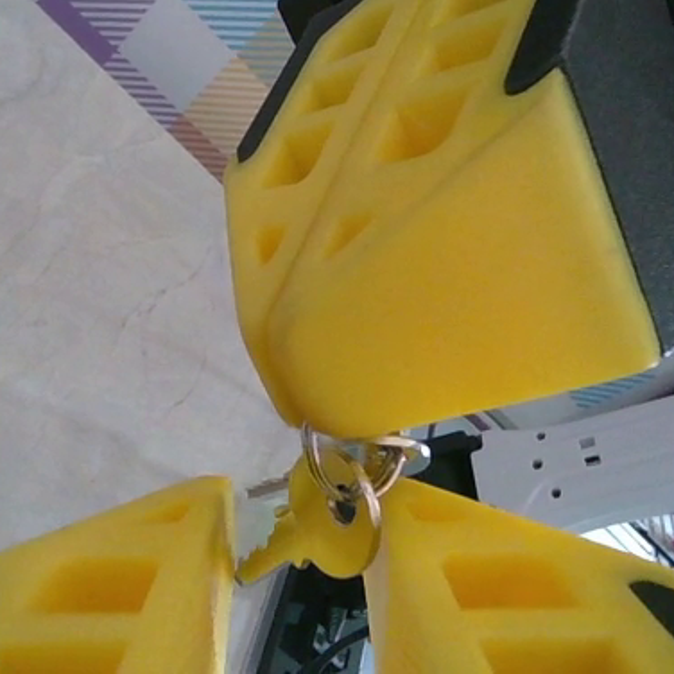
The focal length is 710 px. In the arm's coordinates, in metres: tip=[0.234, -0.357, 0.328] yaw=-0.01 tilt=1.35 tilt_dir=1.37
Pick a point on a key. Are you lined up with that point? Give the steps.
Key: pixel (307, 536)
Going straight down, the gripper lands at: (298, 512)
Error right in the image ≈ -0.003 m
Error up in the image ≈ -0.006 m
Image right, in the arm's axes = (cos(yaw), sin(yaw)) = (cos(-0.01), sin(-0.01)) = (1.000, -0.010)
Image up, in the arm's axes = (-sin(yaw), cos(yaw)) = (0.010, 1.000)
Move = error right × image right + error up × image up = -0.003 × (1.000, -0.010) + (-0.006) × (0.010, 1.000) = (-0.003, -0.006) m
New position = tip + move = (0.234, -0.357) + (-0.003, -0.006) = (0.231, -0.363) m
Length of the move = √((-0.003)² + (-0.006)²) = 0.007 m
Lined up (within 0.02 m)? 0.007 < 0.02, so yes
